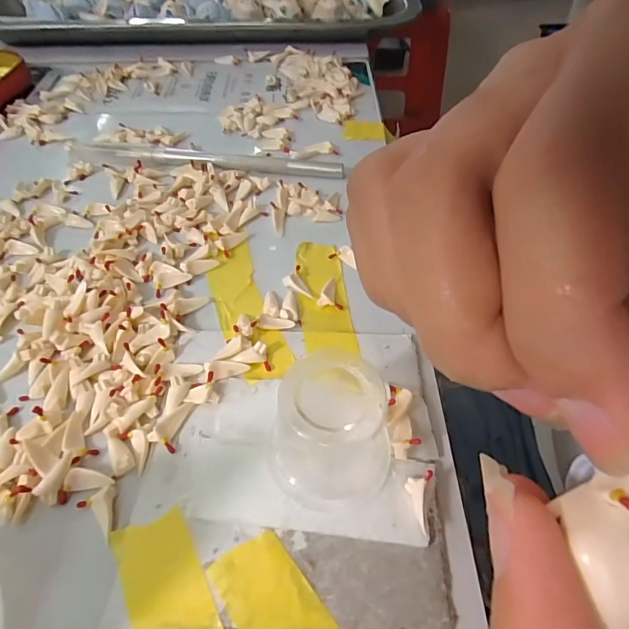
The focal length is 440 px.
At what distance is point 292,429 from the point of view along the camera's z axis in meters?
0.142

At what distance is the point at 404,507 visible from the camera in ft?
0.426

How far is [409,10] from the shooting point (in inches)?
12.41

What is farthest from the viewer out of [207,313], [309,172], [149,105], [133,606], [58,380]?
[149,105]

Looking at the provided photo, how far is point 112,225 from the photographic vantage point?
207 millimetres

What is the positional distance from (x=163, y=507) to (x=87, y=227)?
0.143m

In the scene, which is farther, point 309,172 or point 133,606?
point 309,172

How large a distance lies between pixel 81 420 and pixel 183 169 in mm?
141

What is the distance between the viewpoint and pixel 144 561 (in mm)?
125

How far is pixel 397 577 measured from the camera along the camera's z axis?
121mm

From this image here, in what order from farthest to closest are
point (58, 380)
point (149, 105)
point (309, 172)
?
point (149, 105), point (309, 172), point (58, 380)

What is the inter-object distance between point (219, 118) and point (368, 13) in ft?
0.560

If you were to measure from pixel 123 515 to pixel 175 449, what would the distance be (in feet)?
0.074

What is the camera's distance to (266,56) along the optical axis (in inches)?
12.52

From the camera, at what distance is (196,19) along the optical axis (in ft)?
1.043

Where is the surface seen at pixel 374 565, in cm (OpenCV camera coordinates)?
(1.7, 6.8, 12.3)

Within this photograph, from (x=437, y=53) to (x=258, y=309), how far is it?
5.083ft

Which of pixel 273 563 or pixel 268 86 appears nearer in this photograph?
pixel 273 563

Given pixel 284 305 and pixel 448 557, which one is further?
pixel 284 305

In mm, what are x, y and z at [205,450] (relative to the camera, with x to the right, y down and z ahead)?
(-34, 43, 141)

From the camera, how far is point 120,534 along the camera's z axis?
0.129 m

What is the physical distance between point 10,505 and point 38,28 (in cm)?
33.5

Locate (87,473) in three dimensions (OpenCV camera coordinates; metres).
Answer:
(-0.070, 0.048, 0.137)
